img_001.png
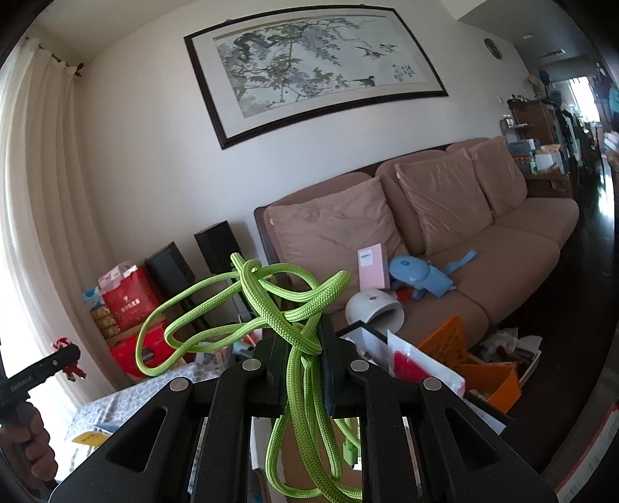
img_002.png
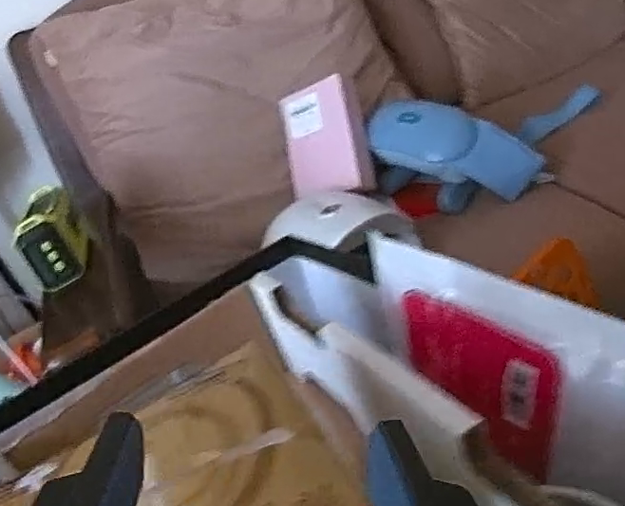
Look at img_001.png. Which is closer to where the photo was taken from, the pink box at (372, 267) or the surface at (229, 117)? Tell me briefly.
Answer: The pink box at (372, 267) sits closer.
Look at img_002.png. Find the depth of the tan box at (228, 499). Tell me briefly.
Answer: Its depth is about 0.132 m.
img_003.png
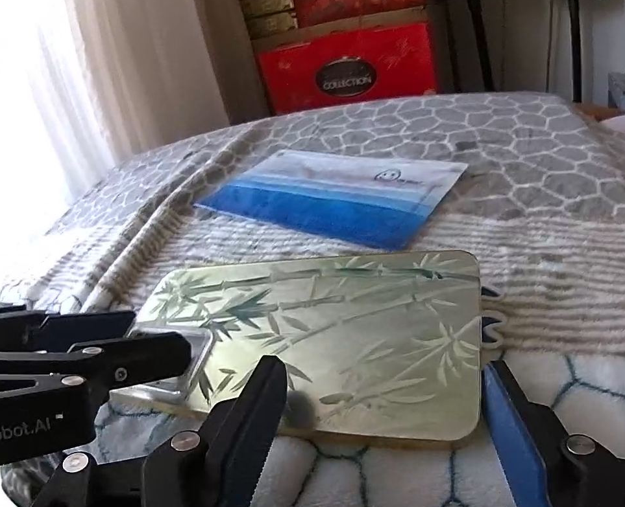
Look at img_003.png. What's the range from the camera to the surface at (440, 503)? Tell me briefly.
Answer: Roughly 0.089 m from the viewpoint.
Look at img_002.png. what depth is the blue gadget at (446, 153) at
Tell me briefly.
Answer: Roughly 0.748 m.
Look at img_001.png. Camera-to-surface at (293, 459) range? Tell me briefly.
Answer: The camera is 0.233 m from the surface at (293, 459).
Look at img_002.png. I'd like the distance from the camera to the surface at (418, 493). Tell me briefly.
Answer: About 0.087 m from the camera.
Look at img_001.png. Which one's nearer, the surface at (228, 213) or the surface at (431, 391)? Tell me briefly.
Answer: The surface at (431, 391) is nearer.
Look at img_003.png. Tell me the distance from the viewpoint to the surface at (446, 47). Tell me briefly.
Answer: The depth is 0.807 m.
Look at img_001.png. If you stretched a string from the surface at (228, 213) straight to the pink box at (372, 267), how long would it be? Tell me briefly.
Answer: Looks like 0.798 m.
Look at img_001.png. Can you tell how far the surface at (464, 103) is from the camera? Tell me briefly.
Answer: About 1.282 m from the camera.
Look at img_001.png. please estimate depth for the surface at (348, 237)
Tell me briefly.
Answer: About 0.994 m.
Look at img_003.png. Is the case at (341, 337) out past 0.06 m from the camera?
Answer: Yep.
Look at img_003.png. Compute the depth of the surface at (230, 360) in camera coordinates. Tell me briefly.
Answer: Close to 0.146 m.
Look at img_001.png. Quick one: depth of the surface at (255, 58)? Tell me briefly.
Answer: Depth: 1.056 m.
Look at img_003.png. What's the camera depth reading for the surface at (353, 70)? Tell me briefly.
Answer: About 0.653 m from the camera.
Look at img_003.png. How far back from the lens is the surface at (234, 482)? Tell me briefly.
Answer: About 0.070 m.
